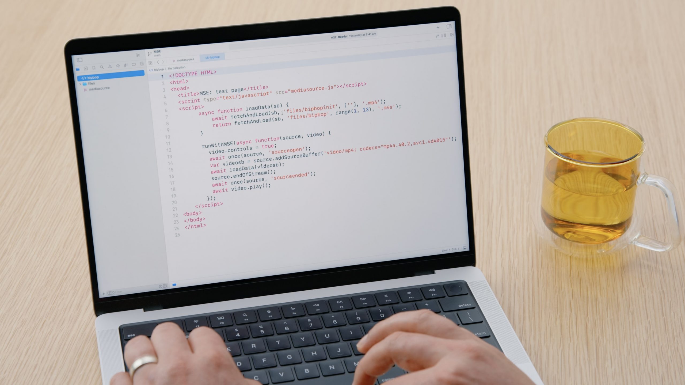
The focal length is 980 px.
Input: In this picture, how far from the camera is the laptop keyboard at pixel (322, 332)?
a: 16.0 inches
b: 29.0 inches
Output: b
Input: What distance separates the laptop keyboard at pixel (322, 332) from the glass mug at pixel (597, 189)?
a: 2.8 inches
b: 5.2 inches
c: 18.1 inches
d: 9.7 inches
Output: d
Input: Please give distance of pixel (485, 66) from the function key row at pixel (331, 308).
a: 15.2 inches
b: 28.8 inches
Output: a
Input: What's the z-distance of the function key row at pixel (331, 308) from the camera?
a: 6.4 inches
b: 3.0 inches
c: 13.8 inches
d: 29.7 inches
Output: d
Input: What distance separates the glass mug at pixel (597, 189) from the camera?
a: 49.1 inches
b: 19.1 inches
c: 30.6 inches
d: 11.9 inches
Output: c
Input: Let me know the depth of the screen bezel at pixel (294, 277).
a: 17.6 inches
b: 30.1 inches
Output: b
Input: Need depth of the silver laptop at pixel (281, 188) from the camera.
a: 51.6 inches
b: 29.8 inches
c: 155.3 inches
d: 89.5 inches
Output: b
